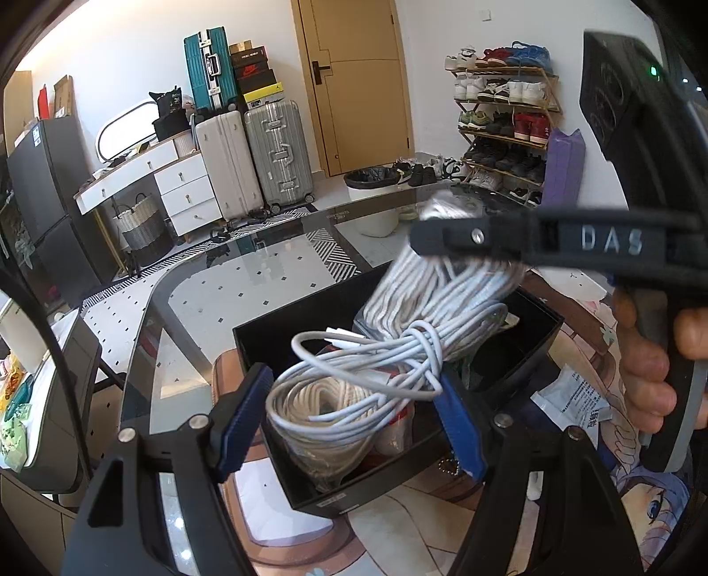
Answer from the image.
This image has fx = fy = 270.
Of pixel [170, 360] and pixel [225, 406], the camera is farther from pixel [170, 360].
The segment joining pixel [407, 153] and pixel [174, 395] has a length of 105.2 inches.
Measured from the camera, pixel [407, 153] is 92.0 inches away.
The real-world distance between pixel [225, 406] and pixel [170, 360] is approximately 9.3 inches.
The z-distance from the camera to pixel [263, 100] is 52.1 inches.
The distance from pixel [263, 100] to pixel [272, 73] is 8.1 inches.
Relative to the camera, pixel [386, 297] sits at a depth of 5.7 inches.
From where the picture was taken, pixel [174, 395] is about 8.3 inches away.
